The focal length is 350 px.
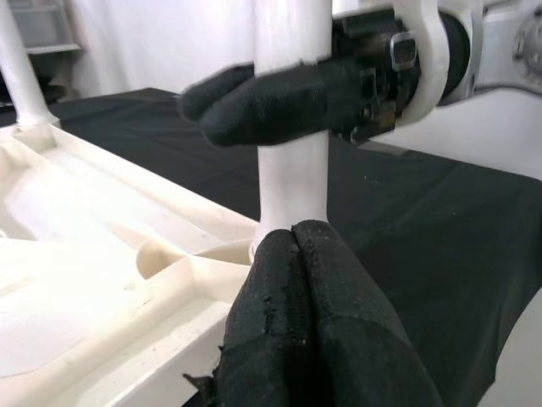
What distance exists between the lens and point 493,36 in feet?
0.584

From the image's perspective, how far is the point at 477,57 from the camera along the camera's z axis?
181 millimetres

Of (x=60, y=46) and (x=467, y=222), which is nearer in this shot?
(x=467, y=222)

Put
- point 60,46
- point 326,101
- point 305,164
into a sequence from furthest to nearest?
1. point 60,46
2. point 305,164
3. point 326,101

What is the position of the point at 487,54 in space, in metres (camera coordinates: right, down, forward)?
(0.114, -0.079, 0.182)

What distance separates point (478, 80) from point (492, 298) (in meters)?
0.157

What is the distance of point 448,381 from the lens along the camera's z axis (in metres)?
0.197

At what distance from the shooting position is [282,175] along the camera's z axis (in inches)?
6.97

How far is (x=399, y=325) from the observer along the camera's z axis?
2.42 inches

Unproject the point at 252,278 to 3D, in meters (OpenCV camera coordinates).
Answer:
(-0.004, 0.015, 0.071)

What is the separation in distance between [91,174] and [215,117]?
1.149 ft

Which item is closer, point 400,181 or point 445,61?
point 445,61

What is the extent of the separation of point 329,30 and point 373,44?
20 mm

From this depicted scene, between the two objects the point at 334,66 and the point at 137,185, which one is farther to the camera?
the point at 137,185

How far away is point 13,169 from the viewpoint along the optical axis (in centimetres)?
43.7

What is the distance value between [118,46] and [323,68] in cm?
102.4

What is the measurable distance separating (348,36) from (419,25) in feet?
0.121

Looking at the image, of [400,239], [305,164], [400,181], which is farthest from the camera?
[400,181]

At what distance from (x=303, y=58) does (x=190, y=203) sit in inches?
7.74

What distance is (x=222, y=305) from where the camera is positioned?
8.57 inches

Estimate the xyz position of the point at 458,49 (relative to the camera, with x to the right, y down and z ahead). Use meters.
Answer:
(0.094, -0.078, 0.173)

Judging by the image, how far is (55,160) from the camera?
460 mm

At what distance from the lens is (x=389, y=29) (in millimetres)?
151
